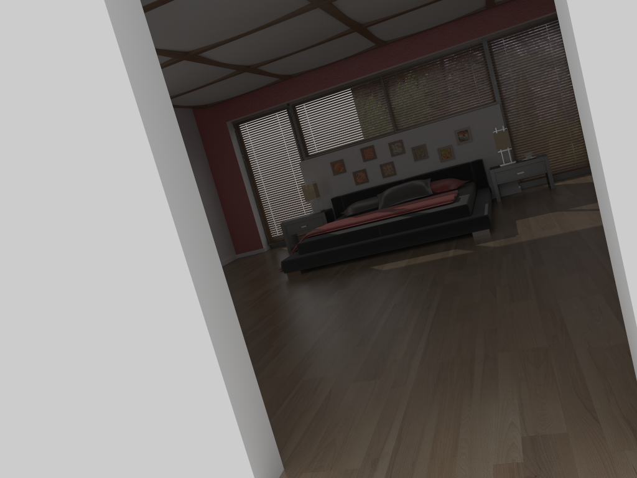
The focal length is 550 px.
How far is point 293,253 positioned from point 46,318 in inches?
170

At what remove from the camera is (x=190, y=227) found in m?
1.80

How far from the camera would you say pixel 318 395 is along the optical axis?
2600 mm

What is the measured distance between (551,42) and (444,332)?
5663 millimetres

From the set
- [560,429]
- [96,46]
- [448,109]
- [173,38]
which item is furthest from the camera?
[448,109]

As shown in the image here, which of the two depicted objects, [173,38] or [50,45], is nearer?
[50,45]

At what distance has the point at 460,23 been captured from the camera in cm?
724

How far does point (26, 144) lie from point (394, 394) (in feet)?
5.64

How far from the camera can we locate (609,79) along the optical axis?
4.25 feet

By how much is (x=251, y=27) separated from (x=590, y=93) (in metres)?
4.00

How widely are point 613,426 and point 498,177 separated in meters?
5.59

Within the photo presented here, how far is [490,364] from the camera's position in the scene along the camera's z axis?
95.1 inches

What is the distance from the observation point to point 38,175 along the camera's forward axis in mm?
1840

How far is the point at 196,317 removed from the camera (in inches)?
69.6

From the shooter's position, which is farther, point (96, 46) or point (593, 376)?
point (593, 376)

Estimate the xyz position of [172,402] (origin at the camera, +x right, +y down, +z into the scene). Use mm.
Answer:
(-496, 553, 1868)

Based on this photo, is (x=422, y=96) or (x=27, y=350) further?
(x=422, y=96)

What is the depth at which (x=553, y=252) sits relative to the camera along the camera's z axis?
3938mm

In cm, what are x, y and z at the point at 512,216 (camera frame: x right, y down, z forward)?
(202, -23, 574)

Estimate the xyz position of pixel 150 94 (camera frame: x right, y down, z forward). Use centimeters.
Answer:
(-53, -46, 176)

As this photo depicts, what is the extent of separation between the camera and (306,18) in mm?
5041

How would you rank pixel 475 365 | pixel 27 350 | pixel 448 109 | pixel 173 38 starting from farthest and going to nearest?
1. pixel 448 109
2. pixel 173 38
3. pixel 475 365
4. pixel 27 350

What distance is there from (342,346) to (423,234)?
244cm
